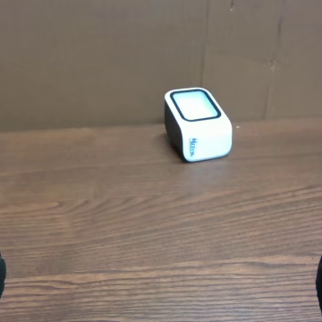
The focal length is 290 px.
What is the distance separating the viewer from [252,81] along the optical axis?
2.010ft

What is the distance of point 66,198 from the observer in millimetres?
403

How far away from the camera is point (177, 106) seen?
0.496 m

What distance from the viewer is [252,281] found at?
28.8 cm

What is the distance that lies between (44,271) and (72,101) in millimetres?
389

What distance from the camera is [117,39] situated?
0.545m

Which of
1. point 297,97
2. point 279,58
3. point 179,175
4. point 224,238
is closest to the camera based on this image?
point 224,238

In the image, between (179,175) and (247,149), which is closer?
(179,175)

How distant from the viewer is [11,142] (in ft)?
1.808

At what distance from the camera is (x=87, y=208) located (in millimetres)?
383

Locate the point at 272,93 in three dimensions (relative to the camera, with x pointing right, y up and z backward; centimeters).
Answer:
(23.8, 14.5, -63.1)

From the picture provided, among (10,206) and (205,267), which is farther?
(10,206)

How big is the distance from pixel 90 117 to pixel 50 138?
9.7cm

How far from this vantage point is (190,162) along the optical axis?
487 millimetres

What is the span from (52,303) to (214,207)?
22.2cm

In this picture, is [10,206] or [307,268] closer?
[307,268]

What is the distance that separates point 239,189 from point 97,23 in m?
0.389

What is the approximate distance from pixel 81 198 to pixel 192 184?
0.528ft

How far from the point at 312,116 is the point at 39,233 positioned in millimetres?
609

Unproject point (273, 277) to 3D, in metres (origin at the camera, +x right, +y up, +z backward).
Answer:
(0.112, -0.116, -0.292)

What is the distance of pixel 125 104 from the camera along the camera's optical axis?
0.610 meters

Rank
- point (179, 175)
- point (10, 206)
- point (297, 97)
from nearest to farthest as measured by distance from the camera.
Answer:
point (10, 206), point (179, 175), point (297, 97)

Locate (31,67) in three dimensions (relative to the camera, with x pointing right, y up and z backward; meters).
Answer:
(-0.252, 0.182, -0.554)
